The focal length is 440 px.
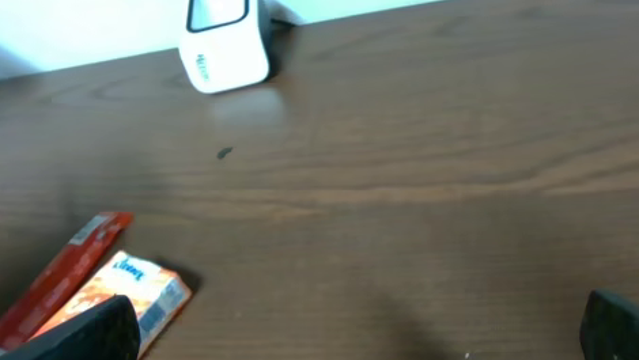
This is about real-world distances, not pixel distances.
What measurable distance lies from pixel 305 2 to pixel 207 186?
1.028ft

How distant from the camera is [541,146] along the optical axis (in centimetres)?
29.7

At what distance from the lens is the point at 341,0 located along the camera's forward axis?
55.3cm

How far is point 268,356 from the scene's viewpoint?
239 mm

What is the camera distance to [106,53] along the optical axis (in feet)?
2.193

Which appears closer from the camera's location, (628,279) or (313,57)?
(628,279)

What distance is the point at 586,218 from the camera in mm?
245

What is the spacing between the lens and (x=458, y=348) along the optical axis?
212 mm

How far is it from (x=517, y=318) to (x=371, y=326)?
0.074 m

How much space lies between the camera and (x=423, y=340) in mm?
220

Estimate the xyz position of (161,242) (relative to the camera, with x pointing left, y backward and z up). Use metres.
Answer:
(0.115, -0.332, -0.046)

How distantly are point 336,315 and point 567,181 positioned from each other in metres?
0.166

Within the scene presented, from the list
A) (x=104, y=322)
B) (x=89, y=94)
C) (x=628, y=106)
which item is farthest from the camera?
(x=89, y=94)

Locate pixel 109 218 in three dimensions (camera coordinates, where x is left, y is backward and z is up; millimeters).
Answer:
(168, -367, -30)

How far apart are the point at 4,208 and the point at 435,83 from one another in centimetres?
41.3

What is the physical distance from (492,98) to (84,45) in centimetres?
59.2

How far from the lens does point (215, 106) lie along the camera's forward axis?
47.1 centimetres

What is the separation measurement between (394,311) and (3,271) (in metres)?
0.308

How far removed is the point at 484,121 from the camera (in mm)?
333

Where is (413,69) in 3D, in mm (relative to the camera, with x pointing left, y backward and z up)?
(-92, -419, 106)

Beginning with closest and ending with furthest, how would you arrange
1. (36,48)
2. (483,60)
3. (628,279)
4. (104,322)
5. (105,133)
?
1. (104,322)
2. (628,279)
3. (483,60)
4. (105,133)
5. (36,48)

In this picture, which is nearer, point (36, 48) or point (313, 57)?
point (313, 57)

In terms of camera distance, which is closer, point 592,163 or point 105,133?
point 592,163
